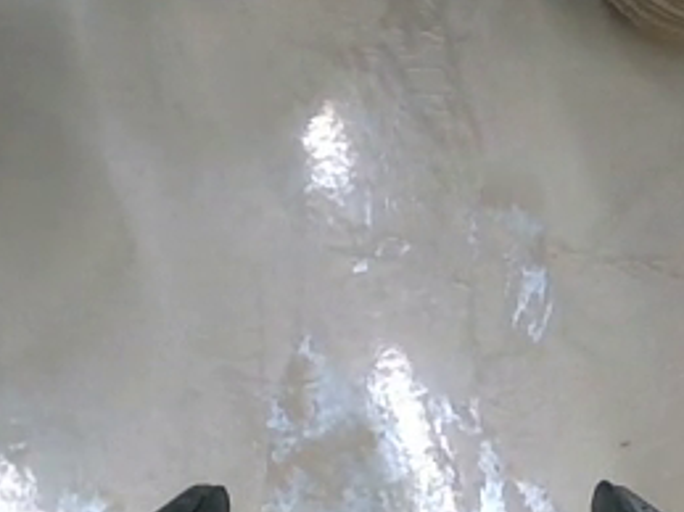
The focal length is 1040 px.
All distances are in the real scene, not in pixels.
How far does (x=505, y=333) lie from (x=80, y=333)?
0.14 meters

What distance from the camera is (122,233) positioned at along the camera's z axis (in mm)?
343

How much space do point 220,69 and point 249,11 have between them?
2.2 centimetres

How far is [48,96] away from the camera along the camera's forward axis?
1.144ft

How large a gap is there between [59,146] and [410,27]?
0.397ft

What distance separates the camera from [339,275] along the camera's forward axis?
0.34 meters

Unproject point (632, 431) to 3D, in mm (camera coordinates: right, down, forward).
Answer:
(98, 59, 340)

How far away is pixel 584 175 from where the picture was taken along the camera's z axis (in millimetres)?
351

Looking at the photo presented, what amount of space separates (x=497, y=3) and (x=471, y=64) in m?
0.02

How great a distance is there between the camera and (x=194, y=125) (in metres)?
0.35

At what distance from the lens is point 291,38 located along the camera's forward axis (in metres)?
0.35

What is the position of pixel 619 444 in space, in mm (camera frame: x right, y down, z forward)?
(93, 63, 339)

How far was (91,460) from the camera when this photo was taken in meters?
0.33

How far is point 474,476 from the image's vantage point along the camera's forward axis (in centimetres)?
33.6

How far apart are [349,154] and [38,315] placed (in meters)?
0.11

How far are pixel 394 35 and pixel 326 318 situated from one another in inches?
3.81

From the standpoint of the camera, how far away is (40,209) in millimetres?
344

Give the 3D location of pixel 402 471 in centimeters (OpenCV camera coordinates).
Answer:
(2.0, 7.0, 33.5)
